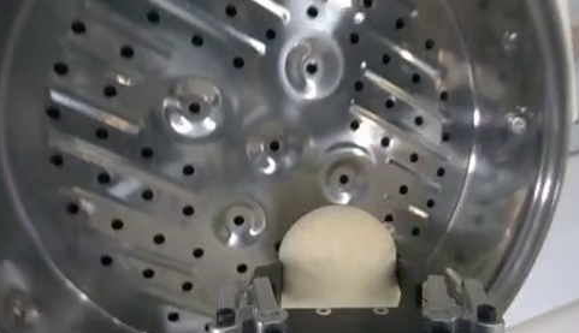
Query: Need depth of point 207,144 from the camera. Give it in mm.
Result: Estimated at 236 mm.
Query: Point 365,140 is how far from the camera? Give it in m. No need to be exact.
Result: It's 0.25 m away.
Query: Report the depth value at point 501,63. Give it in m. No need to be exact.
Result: Maybe 0.23 m.
